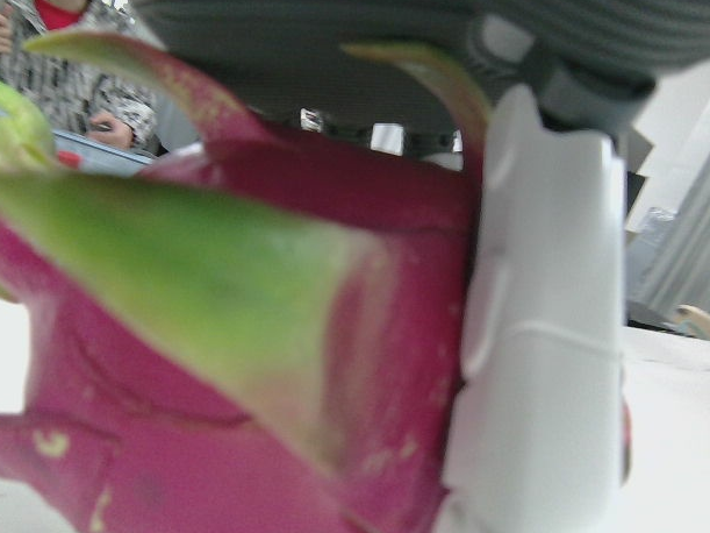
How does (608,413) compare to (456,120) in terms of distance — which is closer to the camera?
(608,413)

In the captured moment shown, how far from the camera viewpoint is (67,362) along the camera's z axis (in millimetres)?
91

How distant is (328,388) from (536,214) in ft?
0.127

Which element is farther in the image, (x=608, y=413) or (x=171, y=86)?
(x=171, y=86)

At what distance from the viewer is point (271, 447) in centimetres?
8.7

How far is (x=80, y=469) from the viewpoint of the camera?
90mm

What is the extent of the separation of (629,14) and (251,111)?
5.9 cm

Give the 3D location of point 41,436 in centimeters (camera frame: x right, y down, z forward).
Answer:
(-5.3, 2.9, 9.1)

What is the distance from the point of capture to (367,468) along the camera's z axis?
0.266 feet

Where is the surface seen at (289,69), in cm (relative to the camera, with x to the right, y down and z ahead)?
(-1.1, -3.3, 9.0)

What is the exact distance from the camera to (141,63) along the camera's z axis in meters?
0.094

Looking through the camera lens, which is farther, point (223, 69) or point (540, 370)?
point (223, 69)

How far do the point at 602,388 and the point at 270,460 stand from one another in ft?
0.170

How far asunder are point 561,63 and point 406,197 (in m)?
0.029

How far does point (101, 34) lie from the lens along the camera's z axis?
96 millimetres

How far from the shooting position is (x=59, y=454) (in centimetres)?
9.0

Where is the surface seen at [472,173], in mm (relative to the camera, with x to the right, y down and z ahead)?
(20, -16, 90)

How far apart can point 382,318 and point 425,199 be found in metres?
0.020

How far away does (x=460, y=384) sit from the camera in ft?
0.263

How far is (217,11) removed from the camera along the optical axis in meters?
0.079
